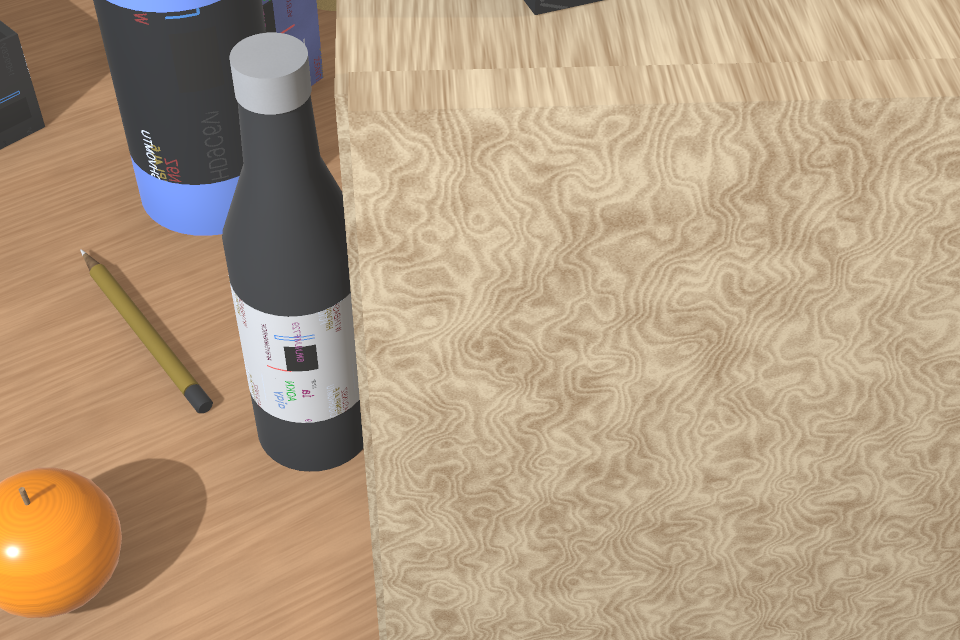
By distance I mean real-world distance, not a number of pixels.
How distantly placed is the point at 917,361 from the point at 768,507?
8.5 cm

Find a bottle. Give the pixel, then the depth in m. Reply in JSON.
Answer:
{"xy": [290, 265], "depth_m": 0.532}

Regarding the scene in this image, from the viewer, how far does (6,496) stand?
55.1 cm

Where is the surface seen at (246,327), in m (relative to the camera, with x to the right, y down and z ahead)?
(-0.106, 0.003, 0.571)

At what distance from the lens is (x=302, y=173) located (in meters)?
0.52

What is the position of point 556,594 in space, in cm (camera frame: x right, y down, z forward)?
(3.0, 10.6, 49.0)

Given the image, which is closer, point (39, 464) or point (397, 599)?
point (397, 599)

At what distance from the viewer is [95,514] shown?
557mm

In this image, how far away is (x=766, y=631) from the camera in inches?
20.55

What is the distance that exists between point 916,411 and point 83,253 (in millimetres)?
492

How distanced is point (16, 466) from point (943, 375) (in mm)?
450

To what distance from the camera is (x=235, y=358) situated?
2.252ft

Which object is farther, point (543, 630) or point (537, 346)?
point (543, 630)

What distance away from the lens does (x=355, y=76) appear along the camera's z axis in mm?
322

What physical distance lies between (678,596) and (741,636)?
4.7cm

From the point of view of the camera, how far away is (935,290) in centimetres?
37.4

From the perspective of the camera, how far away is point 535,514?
1.470 ft
